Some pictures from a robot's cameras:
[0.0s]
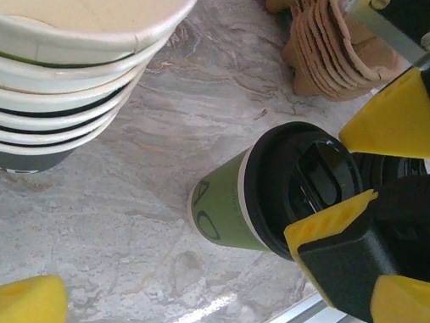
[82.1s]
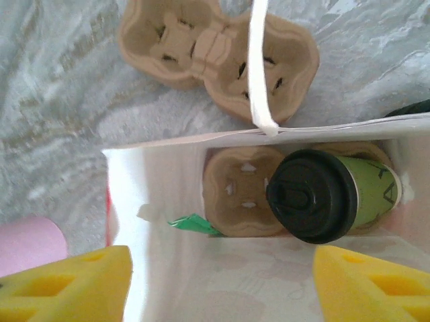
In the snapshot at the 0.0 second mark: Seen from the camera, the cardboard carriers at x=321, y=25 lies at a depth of thirty-three centimetres.
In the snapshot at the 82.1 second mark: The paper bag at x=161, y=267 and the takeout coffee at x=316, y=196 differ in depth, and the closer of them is the paper bag.
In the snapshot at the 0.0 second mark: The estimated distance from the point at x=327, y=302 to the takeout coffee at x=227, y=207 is nine centimetres.
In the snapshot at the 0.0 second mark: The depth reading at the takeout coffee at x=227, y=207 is twenty-one centimetres.
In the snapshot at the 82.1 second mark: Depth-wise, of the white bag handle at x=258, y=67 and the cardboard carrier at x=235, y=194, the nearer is the white bag handle.
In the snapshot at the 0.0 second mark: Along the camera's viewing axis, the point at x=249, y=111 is thirty-six centimetres out.
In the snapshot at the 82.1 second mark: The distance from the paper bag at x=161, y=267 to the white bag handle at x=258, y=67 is thirteen centimetres.
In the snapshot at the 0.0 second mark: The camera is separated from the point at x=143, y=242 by twenty-seven centimetres.
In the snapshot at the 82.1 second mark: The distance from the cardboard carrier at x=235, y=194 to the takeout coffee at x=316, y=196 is fourteen centimetres.
